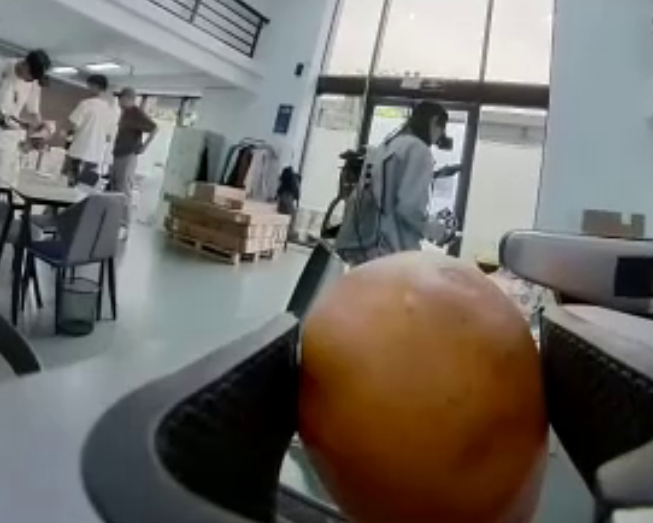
**Which is at less depth: the orange near (420, 406) or pixel (615, 157)? Tell me briefly.**
Closer: the orange near (420, 406)

**Distance of pixel (150, 83) from the lens, in m? Tell me briefly.**
I'd say 6.50 meters.

**Camera distance of pixel (162, 100), in m? Tell me briefly.**
Maybe 6.83 meters.

**For my depth test, please say which of pixel (572, 49) and pixel (406, 3) is the farther object. Tell me briefly.**
Pixel (406, 3) is more distant.

**How far away from the viewer does pixel (391, 66) sit, in m? Tell me briefly.**
I'd estimate 4.54 meters.

**Give me the range from the camera to pixel (90, 39). (Unit: m) Tell me briefly.**
I'd estimate 4.45 meters.

